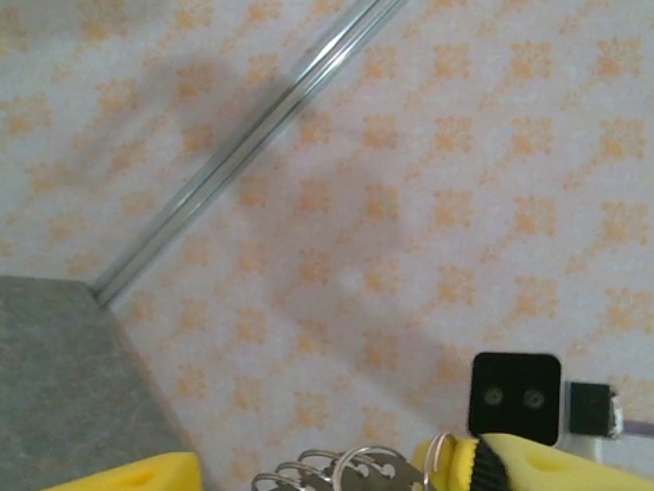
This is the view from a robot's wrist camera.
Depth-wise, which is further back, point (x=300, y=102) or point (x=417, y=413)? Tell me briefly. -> point (x=300, y=102)
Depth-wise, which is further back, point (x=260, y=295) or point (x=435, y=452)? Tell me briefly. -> point (x=260, y=295)
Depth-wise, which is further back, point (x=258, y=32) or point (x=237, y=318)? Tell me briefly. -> point (x=237, y=318)
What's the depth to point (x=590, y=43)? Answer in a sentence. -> The camera is 63.2cm from point (x=590, y=43).
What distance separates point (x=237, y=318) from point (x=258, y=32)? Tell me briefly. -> About 37.4cm, straight-line.
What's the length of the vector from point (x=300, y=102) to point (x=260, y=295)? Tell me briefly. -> Approximately 27.0cm.
